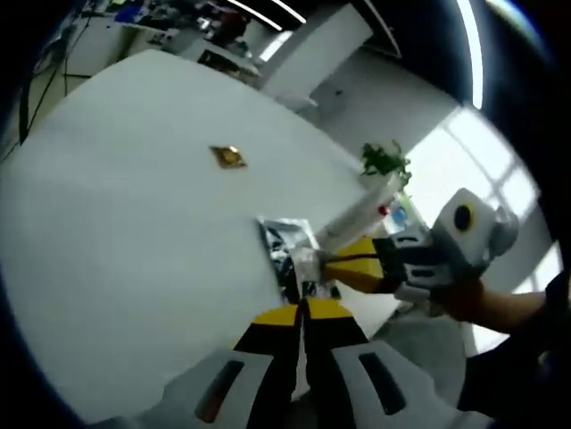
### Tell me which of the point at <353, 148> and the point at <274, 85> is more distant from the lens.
point at <353, 148>

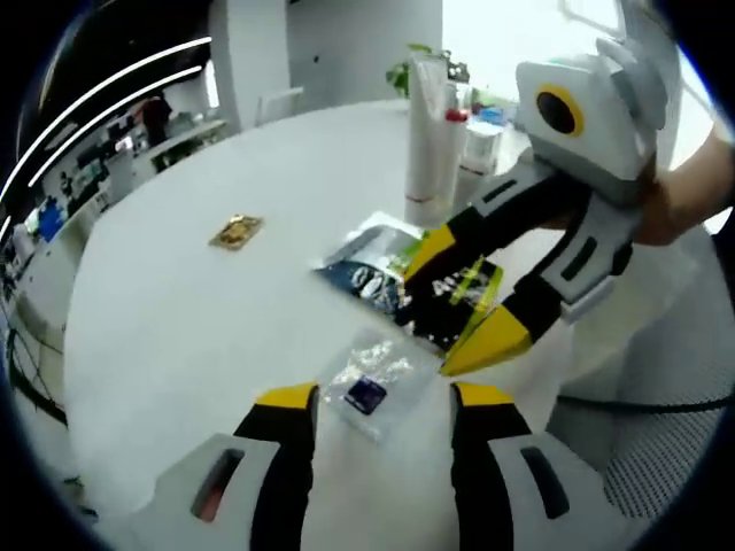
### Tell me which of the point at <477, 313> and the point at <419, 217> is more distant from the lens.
point at <419, 217>

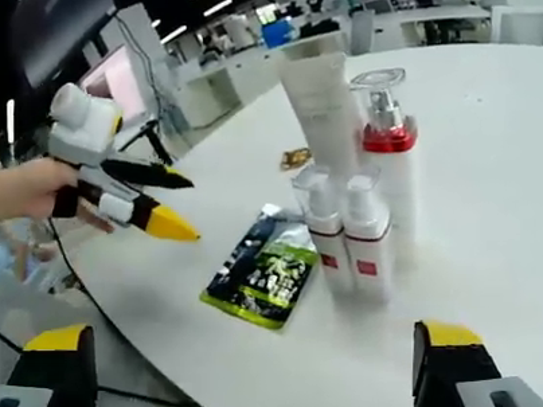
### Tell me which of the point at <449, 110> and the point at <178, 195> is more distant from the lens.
point at <178, 195>

